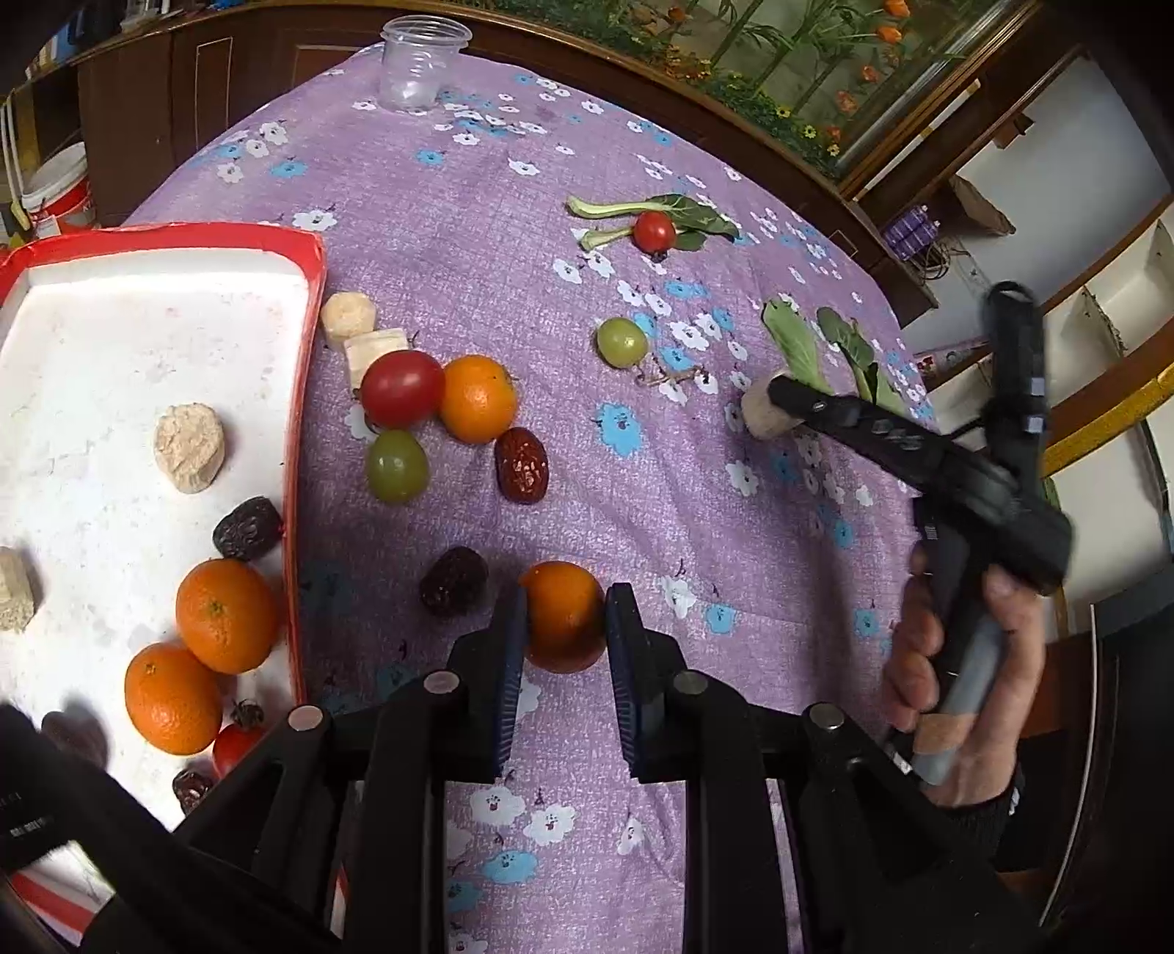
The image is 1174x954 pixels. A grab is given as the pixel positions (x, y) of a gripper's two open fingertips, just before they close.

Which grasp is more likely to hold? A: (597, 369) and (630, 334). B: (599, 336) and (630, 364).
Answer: A

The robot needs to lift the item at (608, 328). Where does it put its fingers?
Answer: [[577, 315], [652, 387]]

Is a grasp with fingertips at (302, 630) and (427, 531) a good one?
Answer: No

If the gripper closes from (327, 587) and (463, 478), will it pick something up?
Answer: No

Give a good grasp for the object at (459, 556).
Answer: [[389, 652], [511, 525]]

